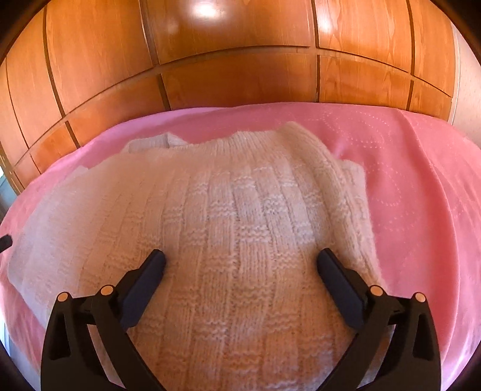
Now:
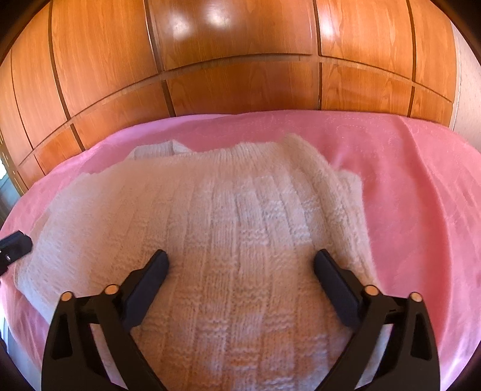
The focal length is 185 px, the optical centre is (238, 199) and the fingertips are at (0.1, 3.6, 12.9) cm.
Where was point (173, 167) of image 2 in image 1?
[169, 160]
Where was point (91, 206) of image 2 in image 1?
[85, 202]
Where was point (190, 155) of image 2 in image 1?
[186, 147]
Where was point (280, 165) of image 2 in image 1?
[280, 154]
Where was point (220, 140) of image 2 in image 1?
[216, 131]
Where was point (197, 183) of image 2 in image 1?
[192, 175]
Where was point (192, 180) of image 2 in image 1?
[187, 172]
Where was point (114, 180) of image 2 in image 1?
[109, 174]
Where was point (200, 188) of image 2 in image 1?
[196, 181]
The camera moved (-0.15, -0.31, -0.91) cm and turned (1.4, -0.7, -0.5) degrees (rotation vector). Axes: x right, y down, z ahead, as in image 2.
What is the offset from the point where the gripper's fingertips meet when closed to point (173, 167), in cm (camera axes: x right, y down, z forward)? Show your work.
Same point in image 1: (169, 160)
Lens distortion: small
Without the rotation = (169, 160) rotated by (-1.4, 0.7, 0.5) degrees = (172, 164)
Disparity in y = 164 - 167 = -3 px, too small to triangulate
Depth ~ 16.7 cm
Right of the camera ~ -6.1 cm
Down from the camera ~ -3.0 cm
Offset = (right, down, depth) - fingertips = (-6.1, -3.0, 16.7) - (0.1, 3.6, 12.9) = (-6.2, -6.6, 3.8) cm
If I closed now, would that point be between the fingertips? no
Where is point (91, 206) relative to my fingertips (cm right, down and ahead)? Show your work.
Same point in image 1: (85, 202)
Lens distortion: too large to triangulate
Depth ~ 14.4 cm
Right of the camera ~ -14.9 cm
Down from the camera ~ 0.7 cm
Offset = (right, down, depth) - fingertips = (-14.9, 0.7, 14.4) - (0.1, 3.6, 12.9) = (-15.0, -2.9, 1.5) cm
If I closed now, would that point be between the fingertips? no
